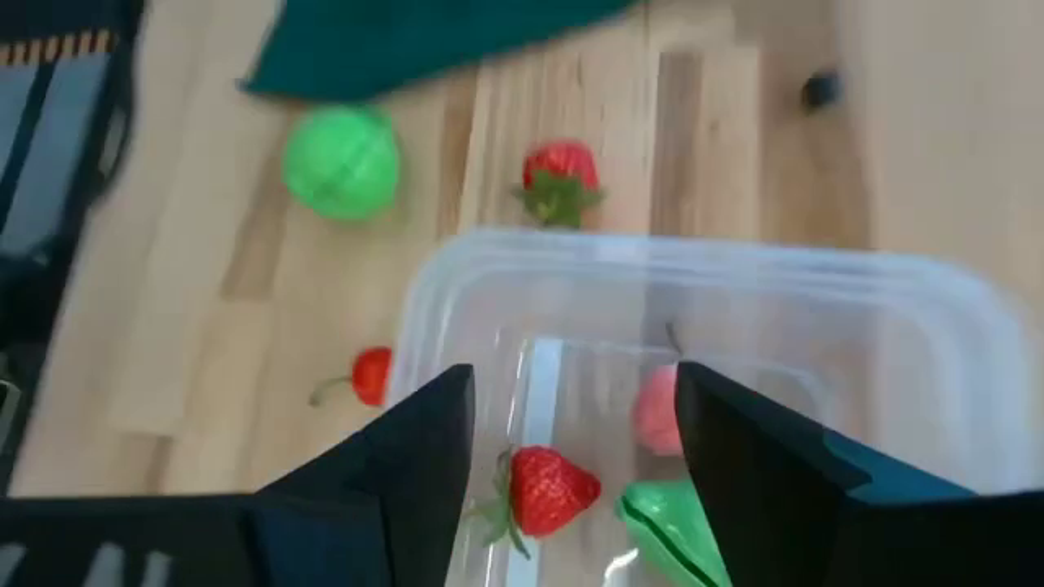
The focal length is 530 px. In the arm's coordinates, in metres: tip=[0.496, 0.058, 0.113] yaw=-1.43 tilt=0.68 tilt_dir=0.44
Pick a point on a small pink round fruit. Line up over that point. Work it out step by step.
Small pink round fruit: pixel (654, 421)
Where the gripper would land: (621, 415)
Error right in the image: about 0.013 m
Error up in the image: about -0.004 m
Image right, in the arm's axes = (cos(yaw), sin(yaw)) = (cos(-1.43), sin(-1.43)) = (0.140, -0.990)
Image up, in the arm's axes = (-sin(yaw), cos(yaw)) = (0.990, 0.140)
Move = error right * image right + error up * image up = 0.013 * (0.140, -0.990) + (-0.004) * (0.990, 0.140) = (-0.002, -0.013) m
Goal = tip + move = (0.496, 0.058) + (-0.002, -0.013) = (0.494, 0.045) m
Length of the move = sqrt((-0.002)^2 + (-0.013)^2) = 0.013 m
Lined up before the move (within 0.02 m)? 0.013 < 0.02, so yes
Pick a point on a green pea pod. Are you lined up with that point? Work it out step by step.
Green pea pod: pixel (661, 514)
Where the gripper would land: (621, 415)
Error right in the image: about 0.013 m
Error up in the image: about -0.033 m
Image right, in the arm's axes = (cos(yaw), sin(yaw)) = (cos(-1.43), sin(-1.43)) = (0.140, -0.990)
Image up, in the arm's axes = (-sin(yaw), cos(yaw)) = (0.990, 0.140)
Move = error right * image right + error up * image up = 0.013 * (0.140, -0.990) + (-0.033) * (0.990, 0.140) = (-0.031, -0.017) m
Goal = tip + move = (0.496, 0.058) + (-0.031, -0.017) = (0.465, 0.041) m
Length of the move = sqrt((-0.031)^2 + (-0.017)^2) = 0.035 m
Lined up (within 0.02 m)? 0.035 >= 0.02, so no
